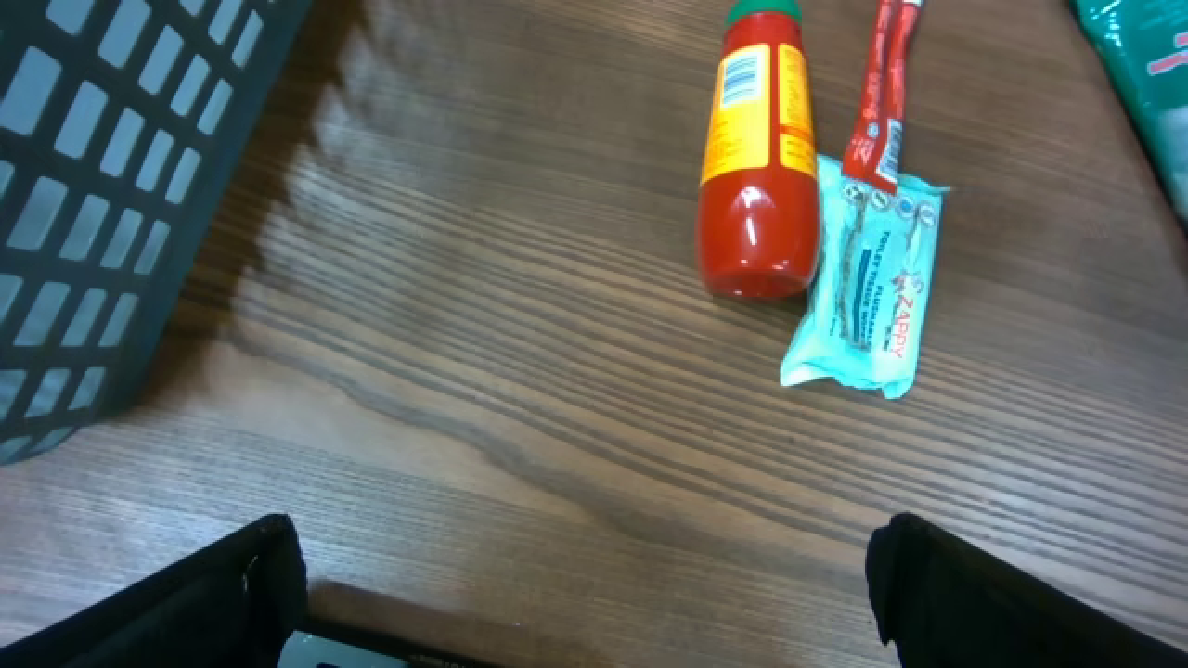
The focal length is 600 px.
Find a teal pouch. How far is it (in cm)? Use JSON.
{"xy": [856, 344], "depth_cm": 30.9}
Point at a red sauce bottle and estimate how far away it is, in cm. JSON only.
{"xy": [761, 201], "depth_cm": 28.3}
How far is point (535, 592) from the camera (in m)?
0.32
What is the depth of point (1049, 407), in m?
0.34
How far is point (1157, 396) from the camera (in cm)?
33.9
